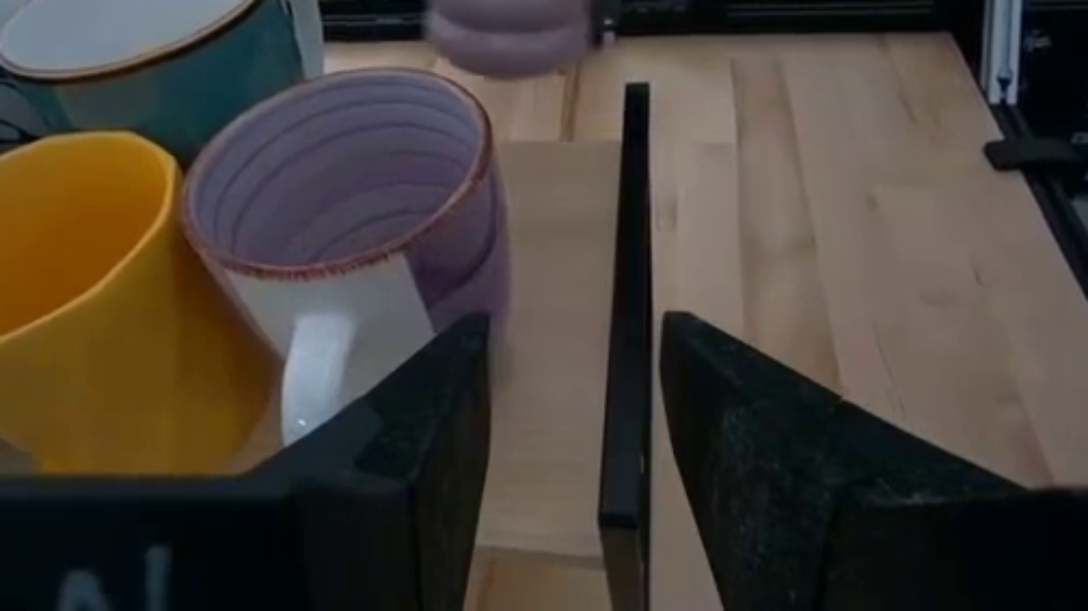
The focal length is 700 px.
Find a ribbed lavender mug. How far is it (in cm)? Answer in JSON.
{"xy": [342, 197], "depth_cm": 23.3}
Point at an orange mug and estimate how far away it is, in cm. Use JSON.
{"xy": [31, 301], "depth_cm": 22.6}
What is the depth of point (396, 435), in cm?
6.7
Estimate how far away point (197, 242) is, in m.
0.177
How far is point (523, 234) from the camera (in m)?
0.311
